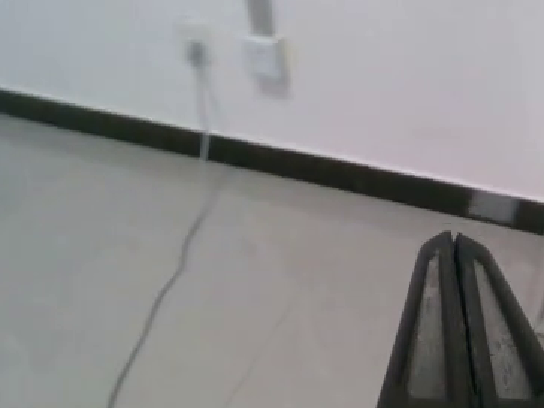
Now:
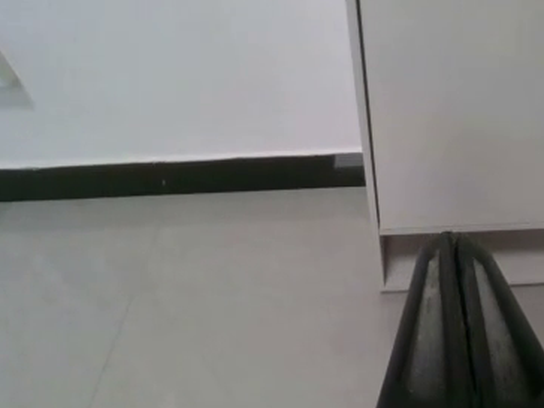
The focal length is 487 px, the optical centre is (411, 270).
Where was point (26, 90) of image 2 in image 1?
[290, 84]
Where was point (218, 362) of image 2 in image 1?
[375, 349]
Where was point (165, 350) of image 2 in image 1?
[333, 324]
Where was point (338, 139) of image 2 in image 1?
[523, 182]
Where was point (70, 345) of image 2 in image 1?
[259, 297]
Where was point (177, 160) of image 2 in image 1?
[381, 167]
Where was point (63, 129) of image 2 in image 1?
[303, 120]
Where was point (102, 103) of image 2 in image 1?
[341, 107]
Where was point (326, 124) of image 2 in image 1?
[521, 169]
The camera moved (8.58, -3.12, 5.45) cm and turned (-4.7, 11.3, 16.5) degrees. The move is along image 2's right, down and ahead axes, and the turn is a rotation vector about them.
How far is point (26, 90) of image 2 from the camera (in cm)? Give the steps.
Same point in image 1: (290, 84)
Lens distortion: too large to triangulate
Estimated depth ≈ 64.1 cm
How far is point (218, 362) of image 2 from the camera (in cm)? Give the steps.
Same point in image 1: (375, 349)
Lens distortion: small
Corrected for the turn = (375, 349) rotated by (4.7, -11.3, -16.5) degrees = (297, 332)
Shift in x = 297 - 218 = 79 px
Pixels from centre = 297 - 411 = -114 px
Depth = (focal length · move right - pixels from centre · move ahead) / shift = (487 · 8.58 - (-114) · 5.45) / 79 = (4178.46 - (-621.3)) / 79 = 4799.76 / 79 = 60.8 cm
